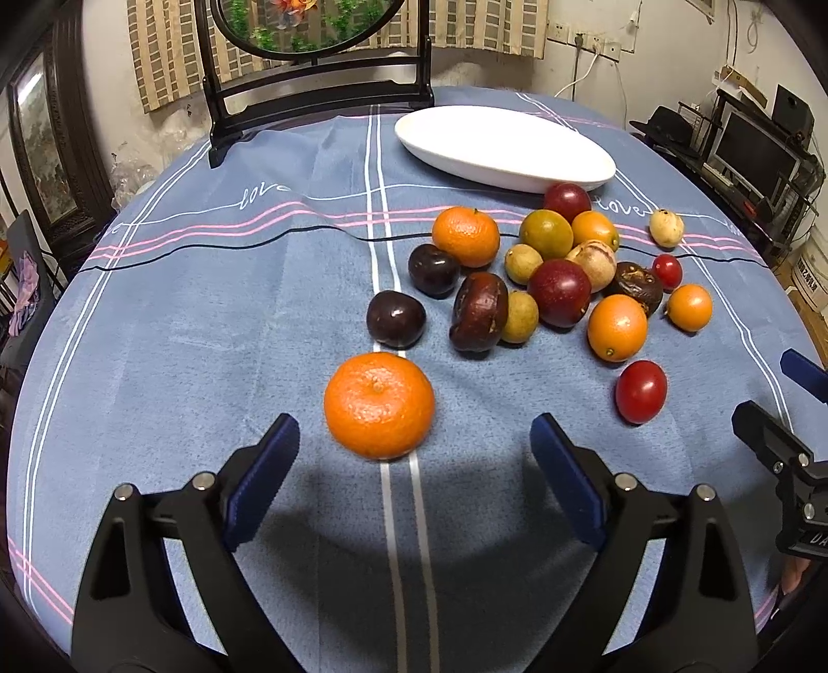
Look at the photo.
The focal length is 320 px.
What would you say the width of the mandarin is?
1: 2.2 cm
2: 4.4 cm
2
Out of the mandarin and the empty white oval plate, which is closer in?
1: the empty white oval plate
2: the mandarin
2
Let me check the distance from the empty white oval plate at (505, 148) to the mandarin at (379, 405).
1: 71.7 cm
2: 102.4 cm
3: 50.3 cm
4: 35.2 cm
4
